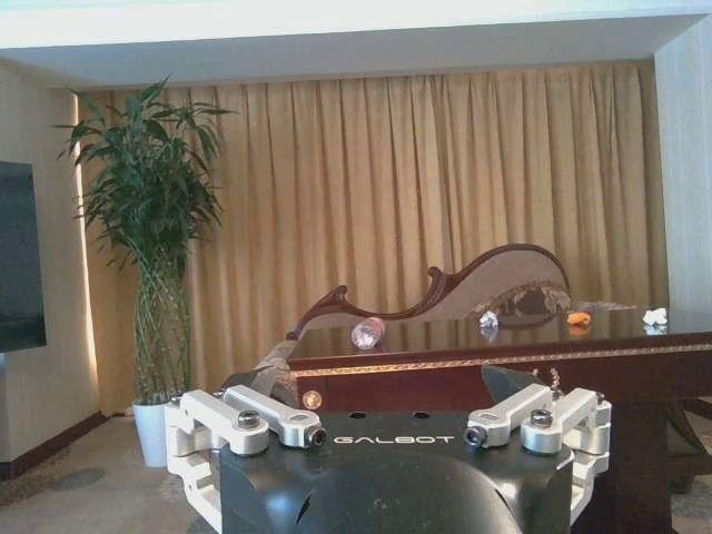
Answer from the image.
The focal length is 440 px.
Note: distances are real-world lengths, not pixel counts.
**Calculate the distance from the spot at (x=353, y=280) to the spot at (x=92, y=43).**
About 6.7 feet

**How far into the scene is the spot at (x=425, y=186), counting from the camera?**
About 10.2 feet

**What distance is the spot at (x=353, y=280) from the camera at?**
About 10.2 feet

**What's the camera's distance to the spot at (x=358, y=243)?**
About 10.3 feet

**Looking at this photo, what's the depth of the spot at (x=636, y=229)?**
About 10.5 feet

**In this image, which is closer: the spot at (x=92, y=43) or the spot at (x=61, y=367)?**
The spot at (x=92, y=43)

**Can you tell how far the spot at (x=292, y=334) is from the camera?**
About 8.4 feet

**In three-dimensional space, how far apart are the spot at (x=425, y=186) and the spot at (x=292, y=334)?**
About 4.6 feet

